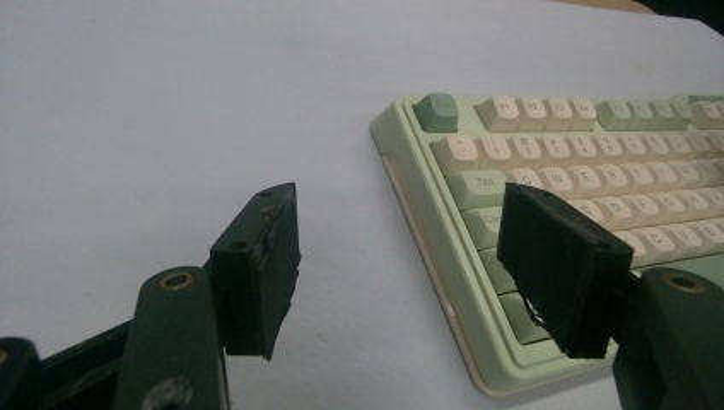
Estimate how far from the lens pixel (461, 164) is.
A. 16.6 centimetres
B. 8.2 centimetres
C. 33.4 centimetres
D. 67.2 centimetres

A

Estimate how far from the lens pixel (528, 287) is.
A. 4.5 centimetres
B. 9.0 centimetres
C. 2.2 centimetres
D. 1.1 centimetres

B

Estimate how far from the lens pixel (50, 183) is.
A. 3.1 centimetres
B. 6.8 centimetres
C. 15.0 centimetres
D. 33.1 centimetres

C

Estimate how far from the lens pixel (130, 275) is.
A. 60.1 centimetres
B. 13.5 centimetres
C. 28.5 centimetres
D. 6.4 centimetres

B

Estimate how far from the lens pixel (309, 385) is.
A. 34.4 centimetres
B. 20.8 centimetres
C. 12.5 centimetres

C

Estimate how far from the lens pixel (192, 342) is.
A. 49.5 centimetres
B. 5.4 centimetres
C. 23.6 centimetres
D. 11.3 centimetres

B

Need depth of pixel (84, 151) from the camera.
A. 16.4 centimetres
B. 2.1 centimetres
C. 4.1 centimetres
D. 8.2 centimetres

A

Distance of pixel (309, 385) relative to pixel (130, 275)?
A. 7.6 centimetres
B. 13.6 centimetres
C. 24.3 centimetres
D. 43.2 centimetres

A

